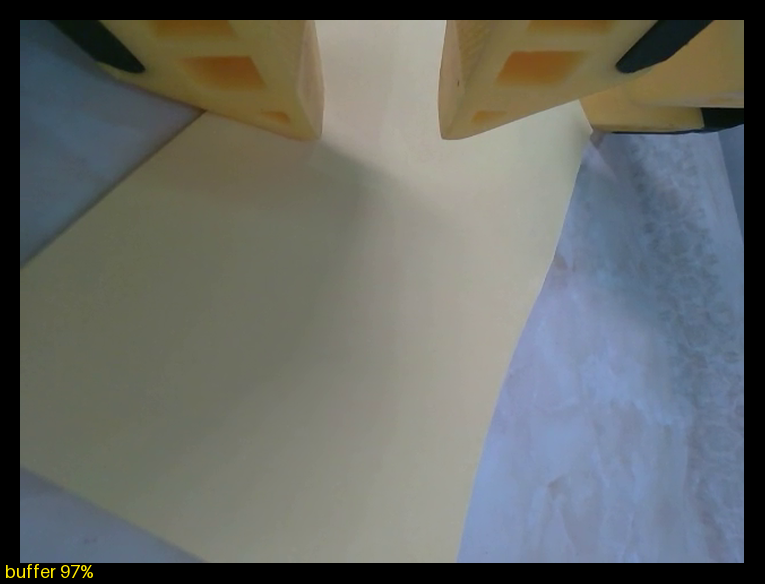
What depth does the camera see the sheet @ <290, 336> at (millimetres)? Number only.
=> 79
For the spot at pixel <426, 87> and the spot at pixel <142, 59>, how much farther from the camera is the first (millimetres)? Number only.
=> 64
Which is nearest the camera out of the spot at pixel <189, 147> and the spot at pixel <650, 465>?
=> spot at pixel <189, 147>
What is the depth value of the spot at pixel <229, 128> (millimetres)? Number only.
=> 79
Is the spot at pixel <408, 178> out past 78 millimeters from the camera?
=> yes
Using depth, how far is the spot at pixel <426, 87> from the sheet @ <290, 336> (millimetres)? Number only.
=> 83
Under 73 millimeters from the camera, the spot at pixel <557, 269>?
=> no
